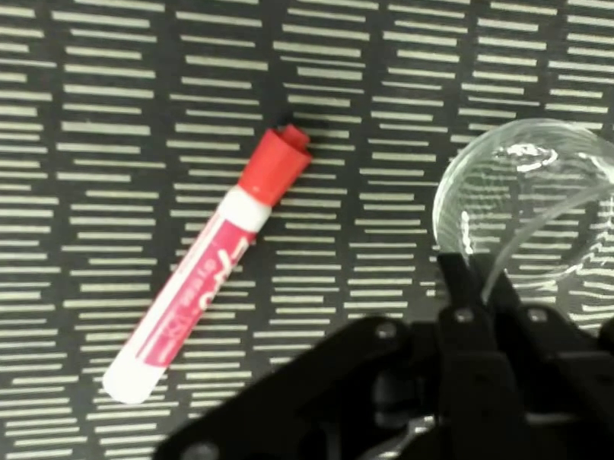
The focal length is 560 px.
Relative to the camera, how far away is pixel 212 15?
190 millimetres

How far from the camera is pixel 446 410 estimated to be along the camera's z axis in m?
0.088

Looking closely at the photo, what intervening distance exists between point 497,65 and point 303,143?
3.14 inches

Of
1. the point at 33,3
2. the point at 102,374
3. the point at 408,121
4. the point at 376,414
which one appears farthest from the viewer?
the point at 102,374

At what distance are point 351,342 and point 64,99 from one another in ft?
0.450

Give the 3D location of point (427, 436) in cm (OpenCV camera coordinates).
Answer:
(2.0, 3.5, 9.2)

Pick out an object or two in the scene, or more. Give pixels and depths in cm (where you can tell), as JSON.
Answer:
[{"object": "marker", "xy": [208, 266], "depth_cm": 20.3}, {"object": "worktop", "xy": [18, 205], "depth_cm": 20.5}, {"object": "glass", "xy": [603, 236]}]

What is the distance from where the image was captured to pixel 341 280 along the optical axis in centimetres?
23.0

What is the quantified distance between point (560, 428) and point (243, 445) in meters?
0.053

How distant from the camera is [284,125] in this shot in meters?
0.205

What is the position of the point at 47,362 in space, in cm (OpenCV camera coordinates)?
(-9.9, 5.1, 22.7)

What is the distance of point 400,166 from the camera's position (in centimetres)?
21.5

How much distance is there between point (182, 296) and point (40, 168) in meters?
0.065

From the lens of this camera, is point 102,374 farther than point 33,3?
Yes

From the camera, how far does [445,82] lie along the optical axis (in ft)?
0.674

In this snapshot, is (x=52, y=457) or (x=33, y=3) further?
(x=52, y=457)

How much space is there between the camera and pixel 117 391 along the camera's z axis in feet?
0.707

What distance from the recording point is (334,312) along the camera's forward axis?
23.5 cm
